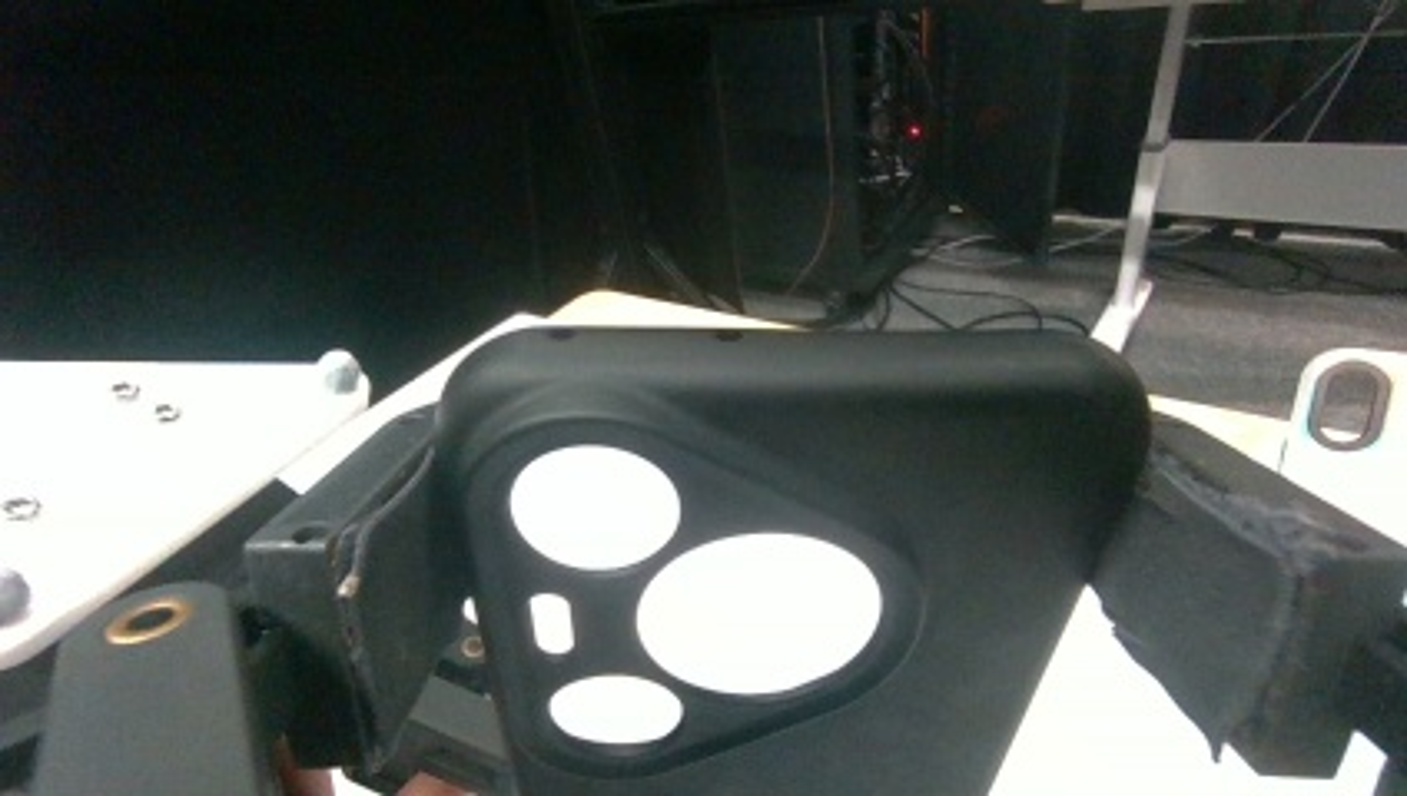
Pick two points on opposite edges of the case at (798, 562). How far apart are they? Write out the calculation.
Actual size ≈ 7.3 cm
Edges: (466, 562), (1093, 562)
Size in pixels = 1093 - 466 = 627 px
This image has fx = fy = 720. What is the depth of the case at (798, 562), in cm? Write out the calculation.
Depth = focal length * actual size / size in pixels = 720 * 7.3 / 627 = 8.4 cm
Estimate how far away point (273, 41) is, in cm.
100.2
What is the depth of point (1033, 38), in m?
1.499
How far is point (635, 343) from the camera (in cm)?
7.7
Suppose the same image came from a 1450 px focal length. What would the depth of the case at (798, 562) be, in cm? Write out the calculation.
Depth = focal length * actual size / size in pixels = 1450 * 7.3 / 627 = 16.9 cm
